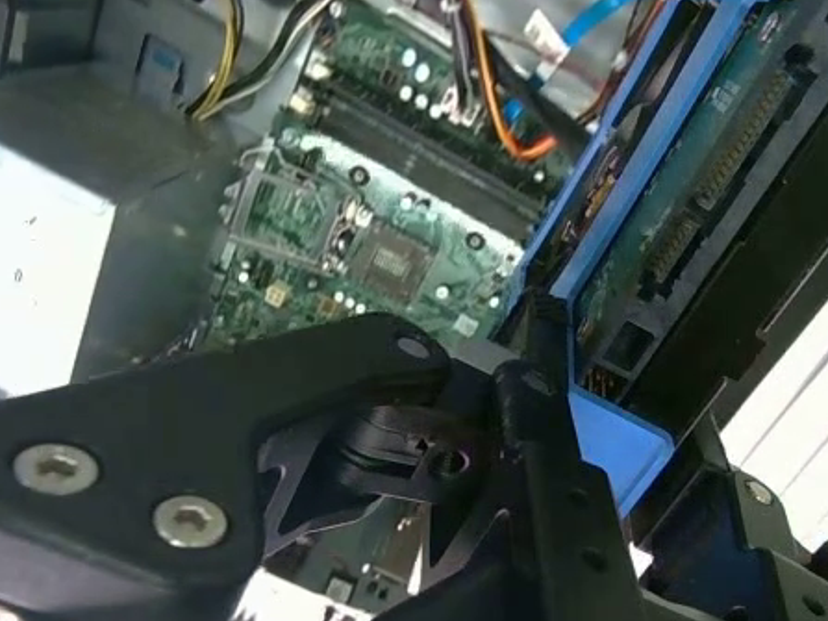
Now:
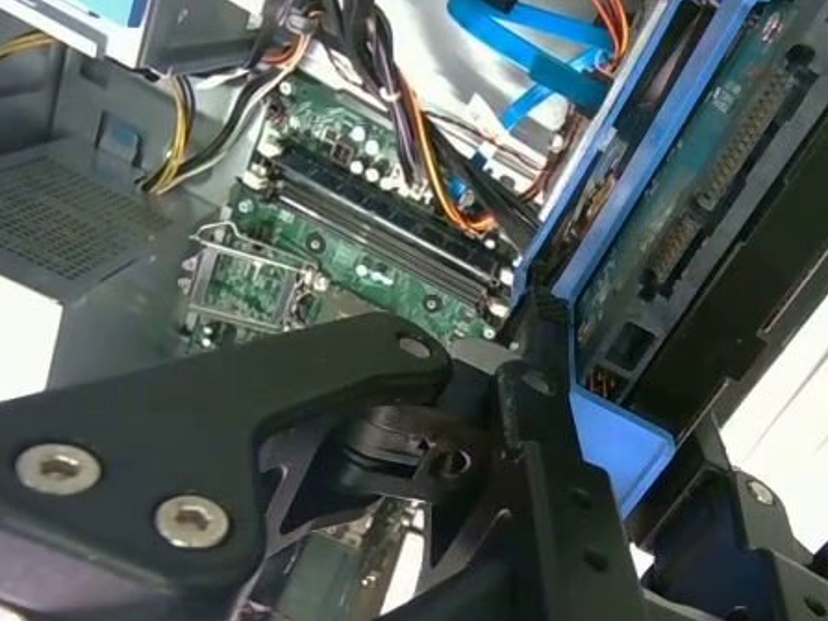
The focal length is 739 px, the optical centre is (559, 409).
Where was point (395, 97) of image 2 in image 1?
[456, 8]
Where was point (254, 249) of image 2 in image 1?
[297, 178]
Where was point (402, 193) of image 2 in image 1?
[453, 120]
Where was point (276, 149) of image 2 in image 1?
[325, 70]
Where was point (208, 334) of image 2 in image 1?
[245, 269]
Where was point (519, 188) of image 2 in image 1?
[575, 111]
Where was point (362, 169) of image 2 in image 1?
[411, 95]
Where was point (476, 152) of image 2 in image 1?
[534, 74]
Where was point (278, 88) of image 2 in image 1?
[328, 9]
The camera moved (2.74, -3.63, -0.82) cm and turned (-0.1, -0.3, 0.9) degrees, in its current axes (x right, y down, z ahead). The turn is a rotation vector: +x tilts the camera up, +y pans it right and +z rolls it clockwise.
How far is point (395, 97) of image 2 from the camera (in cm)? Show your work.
Match in image 1: (456, 8)
Lens distortion: small
With the camera's turn undone = (456, 8) rotated by (0.1, 0.3, -0.9) degrees = (454, 8)
Shift in y = 8 - 97 = -89 px
Pixels from centre = 8 - 409 = -401 px
Depth = (focal length × move down - pixels from centre × move ahead) / shift = (739 × (-3.63) - (-401) × (-0.82)) / (-89) = (-2682.57 - 328.82) / (-89) = -3011.39 / (-89) = 33.8 cm
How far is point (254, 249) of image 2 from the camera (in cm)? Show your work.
Match in image 1: (297, 178)
Lens distortion: small
With the camera's turn undone = (297, 178) rotated by (0.1, 0.3, -0.9) degrees = (298, 181)
Shift in y = 181 - 249 = -68 px
Pixels from centre = 181 - 409 = -228 px
Depth = (focal length × move down - pixels from centre × move ahead) / shift = (739 × (-3.63) - (-228) × (-0.82)) / (-68) = (-2682.57 - 186.96) / (-68) = -2869.53 / (-68) = 42.2 cm
